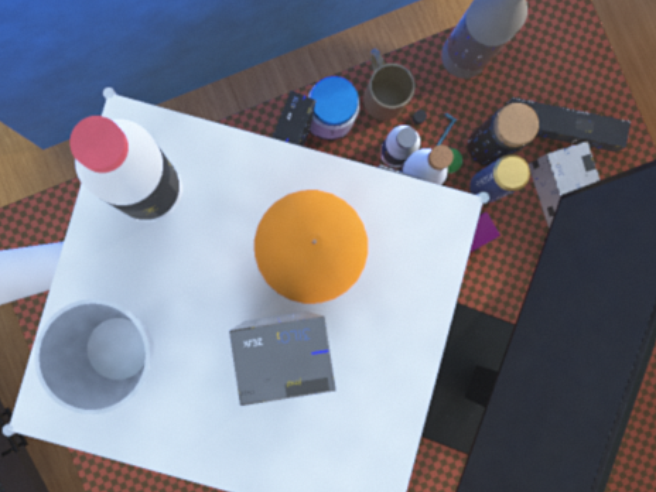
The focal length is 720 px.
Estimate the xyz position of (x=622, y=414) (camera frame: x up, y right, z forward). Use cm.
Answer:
(-15.1, 26.2, 65.4)

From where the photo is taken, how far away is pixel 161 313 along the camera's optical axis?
55.4 cm

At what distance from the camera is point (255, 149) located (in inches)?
22.41

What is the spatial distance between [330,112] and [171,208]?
56.8 cm

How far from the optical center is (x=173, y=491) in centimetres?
111.1

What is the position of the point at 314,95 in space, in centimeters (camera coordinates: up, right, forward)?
(22.4, -2.0, 107.6)

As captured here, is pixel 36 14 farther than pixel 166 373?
Yes

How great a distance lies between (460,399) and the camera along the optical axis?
1147 millimetres

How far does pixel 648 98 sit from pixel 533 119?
1.684 ft

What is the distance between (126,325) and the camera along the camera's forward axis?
547 millimetres

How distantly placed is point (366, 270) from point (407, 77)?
63.1cm

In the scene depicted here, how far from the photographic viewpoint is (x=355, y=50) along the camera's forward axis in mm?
1883

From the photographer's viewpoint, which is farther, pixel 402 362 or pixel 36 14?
pixel 36 14

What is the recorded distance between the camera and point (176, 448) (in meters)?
0.55

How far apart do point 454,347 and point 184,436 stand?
0.68 meters

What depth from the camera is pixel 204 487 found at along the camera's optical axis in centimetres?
111.6
